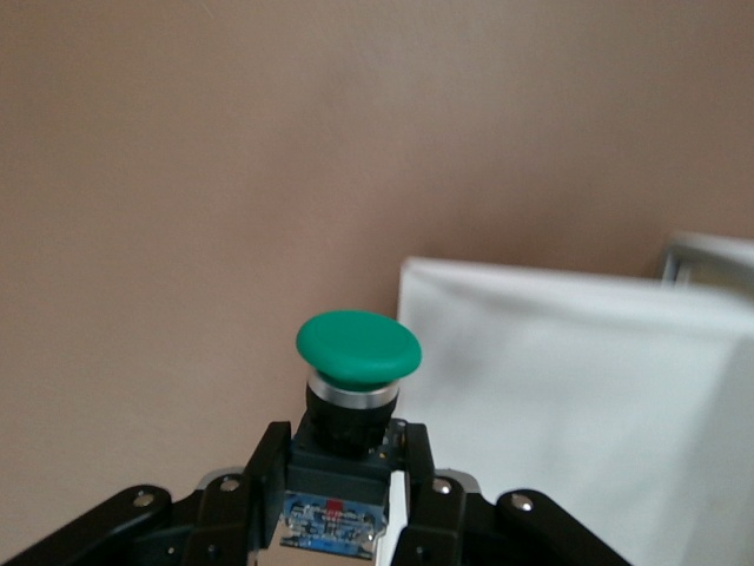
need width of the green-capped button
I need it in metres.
0.037 meters
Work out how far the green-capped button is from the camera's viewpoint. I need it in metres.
0.133 meters
